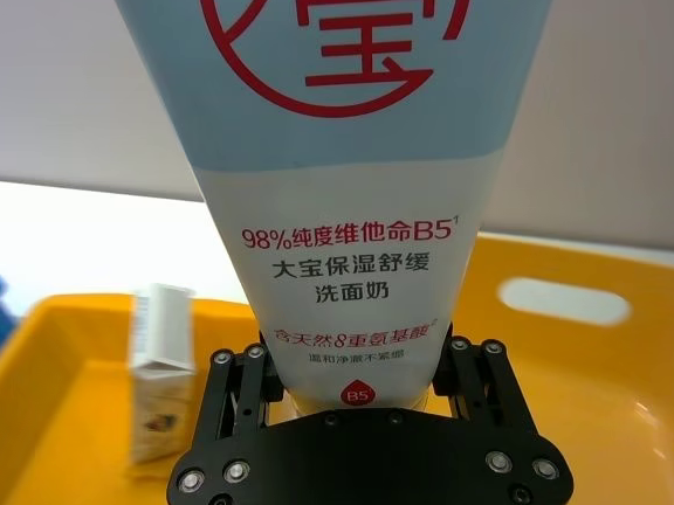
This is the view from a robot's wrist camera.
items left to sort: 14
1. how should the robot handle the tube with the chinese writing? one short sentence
grip it gently but firmly so it doesn't slip or get its contents squeezed out.
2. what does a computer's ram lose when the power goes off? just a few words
the data stored in it
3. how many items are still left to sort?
14 items
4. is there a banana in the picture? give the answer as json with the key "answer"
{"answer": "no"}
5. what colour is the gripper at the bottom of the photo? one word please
black
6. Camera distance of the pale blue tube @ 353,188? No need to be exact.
3 inches
